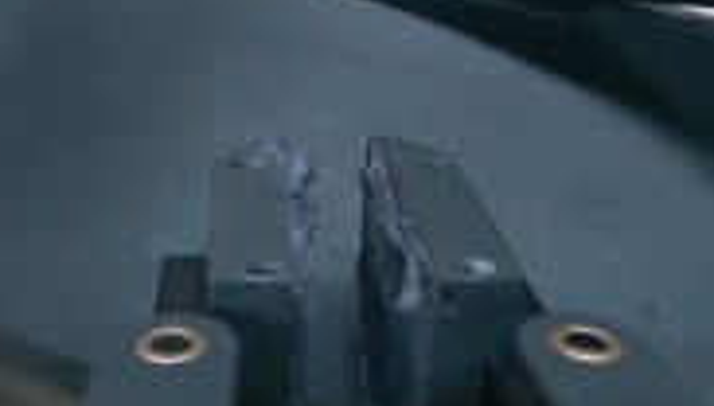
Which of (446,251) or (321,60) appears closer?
(446,251)

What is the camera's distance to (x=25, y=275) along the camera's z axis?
0.102 metres

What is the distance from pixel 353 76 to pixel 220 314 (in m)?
0.058

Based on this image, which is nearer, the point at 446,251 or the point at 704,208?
the point at 446,251

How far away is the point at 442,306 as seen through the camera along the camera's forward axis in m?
0.075

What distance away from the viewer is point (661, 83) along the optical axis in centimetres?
11.9

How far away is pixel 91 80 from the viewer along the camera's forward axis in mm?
116

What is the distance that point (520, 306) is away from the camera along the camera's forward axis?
2.99 inches

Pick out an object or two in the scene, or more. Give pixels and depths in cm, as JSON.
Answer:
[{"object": "sole", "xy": [79, 68], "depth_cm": 11.8}]

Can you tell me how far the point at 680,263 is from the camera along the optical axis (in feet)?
0.351

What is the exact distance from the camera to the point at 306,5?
0.425 ft

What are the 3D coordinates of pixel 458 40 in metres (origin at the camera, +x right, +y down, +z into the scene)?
(0.015, -0.025, 0.130)

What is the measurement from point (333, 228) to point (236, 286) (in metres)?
0.037

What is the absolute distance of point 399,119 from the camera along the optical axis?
12.2cm

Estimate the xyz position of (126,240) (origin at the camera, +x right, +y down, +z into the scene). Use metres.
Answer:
(-0.029, 0.005, 0.105)

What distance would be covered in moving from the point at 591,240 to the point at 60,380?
67 mm

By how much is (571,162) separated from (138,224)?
0.058 meters
